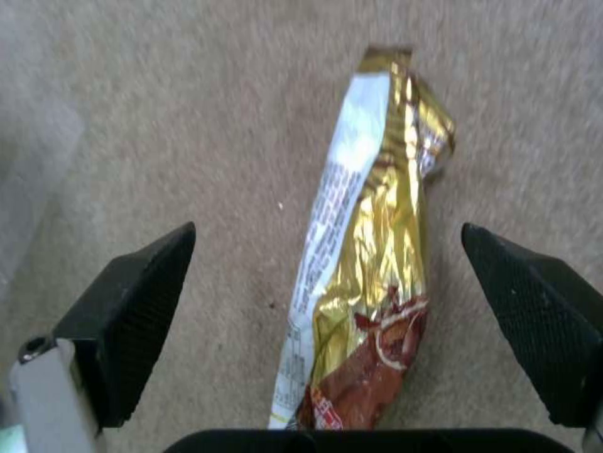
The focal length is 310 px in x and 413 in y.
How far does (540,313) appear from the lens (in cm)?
8.7

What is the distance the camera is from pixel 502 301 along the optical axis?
10.2cm

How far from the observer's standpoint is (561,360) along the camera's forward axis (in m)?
0.081

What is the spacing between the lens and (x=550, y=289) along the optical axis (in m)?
0.083

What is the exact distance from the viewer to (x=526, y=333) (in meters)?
0.092

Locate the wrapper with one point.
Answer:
(370,251)

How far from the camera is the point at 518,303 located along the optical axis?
0.095 metres

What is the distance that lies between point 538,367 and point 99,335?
116 millimetres

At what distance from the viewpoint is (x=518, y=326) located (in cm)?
9.5

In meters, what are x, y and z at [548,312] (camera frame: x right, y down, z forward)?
(0.067, 0.018, 0.084)

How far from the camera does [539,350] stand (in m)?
0.087

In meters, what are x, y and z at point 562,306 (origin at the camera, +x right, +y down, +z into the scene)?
(0.067, 0.016, 0.079)
